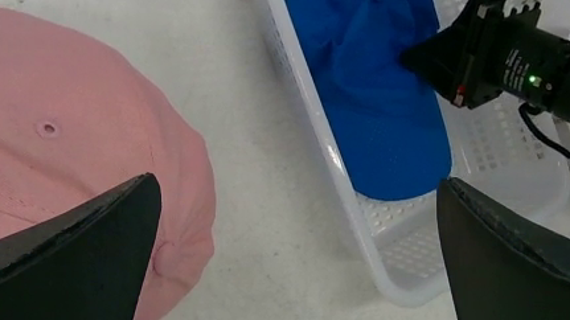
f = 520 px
In a Ken Burns effect going from the blue cap near (x=360, y=7) to the pink cap near (x=27, y=118), does the view drift left or right? left
If the two were slid sideways, each keeping its distance from the camera, until they overlapped in the picture, which of the blue cap near (x=360, y=7) or the pink cap near (x=27, y=118) would be on top? the pink cap
If you slide a sheet of paper up over the printed photo from its bottom edge, which of the blue cap near (x=360, y=7) or the pink cap near (x=27, y=118) gets hidden first? the pink cap
Which way should a wrist camera swing, left or right, to re-center its view from the blue cap near (x=360, y=7) to the pink cap near (x=27, y=118)? left
Reading the photo row by row from the bottom, which of the pink cap near (x=27, y=118) or the blue cap near (x=360, y=7) would you reach first? the pink cap
